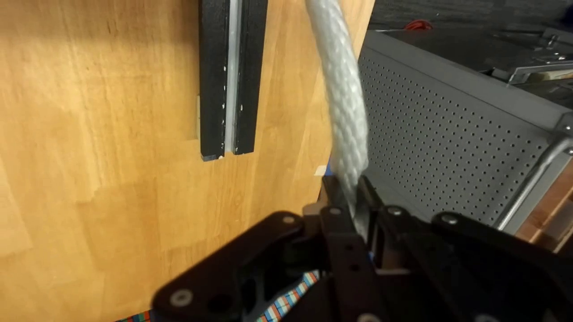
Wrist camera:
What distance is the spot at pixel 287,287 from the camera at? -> 11.9 centimetres.
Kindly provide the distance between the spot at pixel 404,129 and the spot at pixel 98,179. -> 94.3 centimetres.
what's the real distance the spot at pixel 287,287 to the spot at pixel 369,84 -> 116.6 centimetres.
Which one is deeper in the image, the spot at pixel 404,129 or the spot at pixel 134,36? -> The spot at pixel 404,129.
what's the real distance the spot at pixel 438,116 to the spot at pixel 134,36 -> 88.8 centimetres.
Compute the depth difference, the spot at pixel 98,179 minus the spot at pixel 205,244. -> -16.7 centimetres.
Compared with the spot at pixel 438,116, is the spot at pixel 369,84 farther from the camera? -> Yes.
